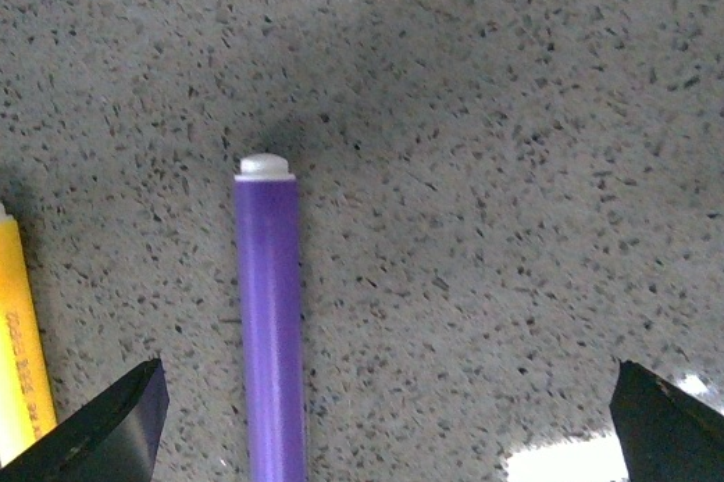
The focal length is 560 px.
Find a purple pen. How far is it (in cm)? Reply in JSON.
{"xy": [266, 188], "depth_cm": 13.0}
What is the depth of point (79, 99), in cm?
14.4
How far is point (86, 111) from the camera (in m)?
0.145
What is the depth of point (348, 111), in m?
0.139
